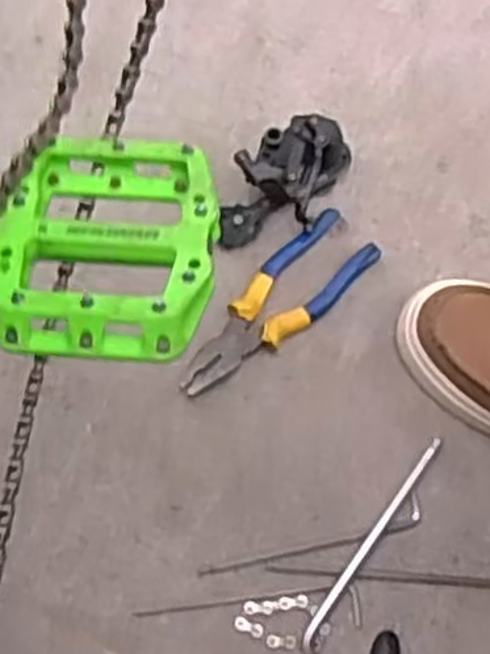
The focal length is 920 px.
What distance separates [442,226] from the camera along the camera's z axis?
779 mm

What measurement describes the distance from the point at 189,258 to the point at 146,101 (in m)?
0.429

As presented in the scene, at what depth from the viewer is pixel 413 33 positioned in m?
0.838

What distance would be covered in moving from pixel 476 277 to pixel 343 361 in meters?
0.130

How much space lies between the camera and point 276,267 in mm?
744

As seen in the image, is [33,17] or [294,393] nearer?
[294,393]

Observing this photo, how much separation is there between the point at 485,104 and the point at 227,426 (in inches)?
14.63

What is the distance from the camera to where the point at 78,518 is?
0.679 metres

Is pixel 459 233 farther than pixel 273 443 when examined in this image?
Yes

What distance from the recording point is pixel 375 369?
733 millimetres

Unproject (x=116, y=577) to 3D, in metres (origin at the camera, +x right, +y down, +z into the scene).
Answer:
(-0.094, 0.183, 0.667)

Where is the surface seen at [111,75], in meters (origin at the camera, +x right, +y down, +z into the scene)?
(-0.120, -0.225, 0.822)

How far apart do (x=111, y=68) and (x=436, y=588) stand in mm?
517

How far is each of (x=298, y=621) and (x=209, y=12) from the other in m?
0.535

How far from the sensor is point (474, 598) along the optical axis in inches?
26.71

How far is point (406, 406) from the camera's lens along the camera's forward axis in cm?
72.4

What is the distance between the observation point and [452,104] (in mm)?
822

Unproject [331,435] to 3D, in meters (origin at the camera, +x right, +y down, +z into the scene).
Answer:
(0.067, 0.084, 0.713)

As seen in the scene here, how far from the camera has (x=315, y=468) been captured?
27.57 inches

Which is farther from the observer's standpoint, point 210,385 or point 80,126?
point 80,126

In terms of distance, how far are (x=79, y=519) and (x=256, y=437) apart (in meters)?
0.147
